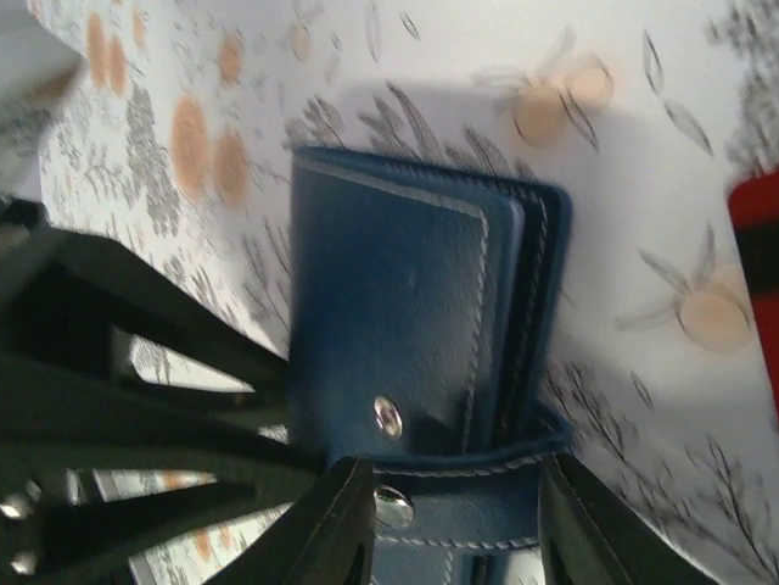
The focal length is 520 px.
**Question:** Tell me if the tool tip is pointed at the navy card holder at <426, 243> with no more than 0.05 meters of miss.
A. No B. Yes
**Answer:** B

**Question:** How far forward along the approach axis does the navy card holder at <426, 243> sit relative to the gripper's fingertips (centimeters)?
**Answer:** 2.4 centimeters.

